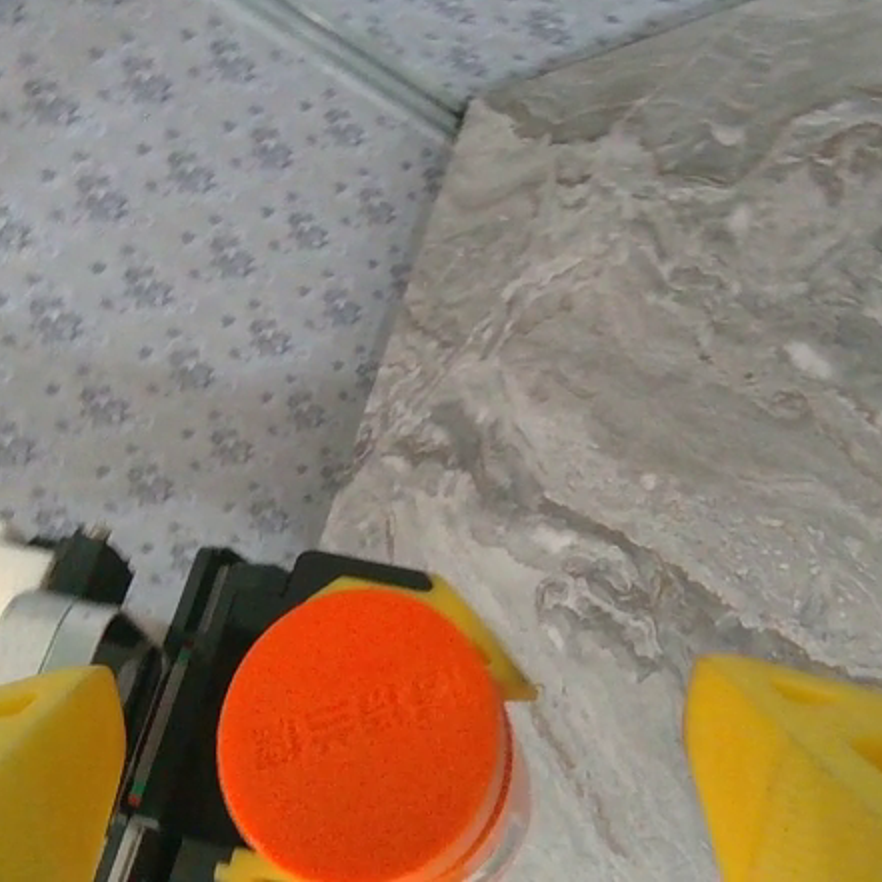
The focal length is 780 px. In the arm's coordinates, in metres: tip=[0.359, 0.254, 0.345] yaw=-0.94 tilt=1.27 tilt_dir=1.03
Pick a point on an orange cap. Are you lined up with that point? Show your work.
Orange cap: at (363, 723)
Where the gripper would land if lowered straight down: right of the picture
Gap right in the picture ≈ -0.039 m
Gap up in the picture ≈ 0.009 m
Picture right, in the arm's axes = (cos(yaw), sin(yaw)) = (cos(-0.94), sin(-0.94)) = (0.590, -0.808)
Picture up, in the arm's axes = (-sin(yaw), cos(yaw)) = (0.808, 0.590)
Move = gap right × picture right + gap up × picture up = -0.039 × (0.590, -0.808) + 0.009 × (0.808, 0.590) = (-0.016, 0.037) m
Target = tip + move = (0.359, 0.254) + (-0.016, 0.037) = (0.343, 0.291) m
Distance to move = √((-0.016)² + 0.037²) = 0.040 m
Lined up (within 0.02 m)? 0.040 ≥ 0.02, so no
